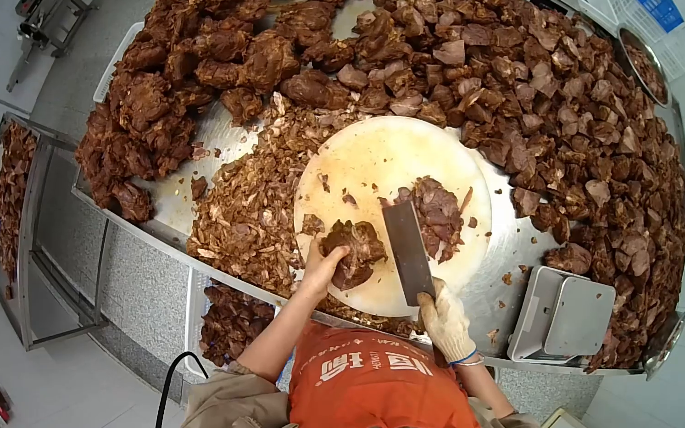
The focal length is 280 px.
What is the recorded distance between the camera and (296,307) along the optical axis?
17.09 inches

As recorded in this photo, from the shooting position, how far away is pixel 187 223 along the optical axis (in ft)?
2.080

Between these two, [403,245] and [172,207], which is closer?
[403,245]

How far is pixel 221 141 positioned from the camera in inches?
25.82

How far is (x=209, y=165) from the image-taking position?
0.647 meters

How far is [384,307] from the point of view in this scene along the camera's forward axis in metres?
0.578

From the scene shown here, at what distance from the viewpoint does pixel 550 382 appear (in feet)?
4.379

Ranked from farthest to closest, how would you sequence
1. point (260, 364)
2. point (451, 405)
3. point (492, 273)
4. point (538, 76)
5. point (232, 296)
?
point (232, 296) > point (492, 273) > point (538, 76) > point (260, 364) > point (451, 405)

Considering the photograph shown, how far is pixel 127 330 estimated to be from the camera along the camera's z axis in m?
1.427

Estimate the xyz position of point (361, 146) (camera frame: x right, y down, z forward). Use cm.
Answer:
(4.2, -14.7, 60.4)

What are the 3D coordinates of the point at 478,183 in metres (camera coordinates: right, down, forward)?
(0.308, -0.069, 0.587)

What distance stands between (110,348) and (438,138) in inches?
97.06

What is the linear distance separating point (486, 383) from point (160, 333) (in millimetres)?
1852

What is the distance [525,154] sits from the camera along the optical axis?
55.5cm

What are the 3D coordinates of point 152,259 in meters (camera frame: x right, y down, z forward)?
(-1.206, 0.289, 1.491)

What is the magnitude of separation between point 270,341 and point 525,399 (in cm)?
198.5

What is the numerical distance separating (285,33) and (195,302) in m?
1.071

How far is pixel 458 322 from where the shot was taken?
1.227 feet

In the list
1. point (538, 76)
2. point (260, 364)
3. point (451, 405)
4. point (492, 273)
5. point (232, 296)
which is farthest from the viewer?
point (232, 296)

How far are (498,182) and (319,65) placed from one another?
0.530 meters

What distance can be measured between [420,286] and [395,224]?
0.111 metres

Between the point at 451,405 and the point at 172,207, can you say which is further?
the point at 172,207

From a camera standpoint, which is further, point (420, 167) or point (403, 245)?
point (420, 167)
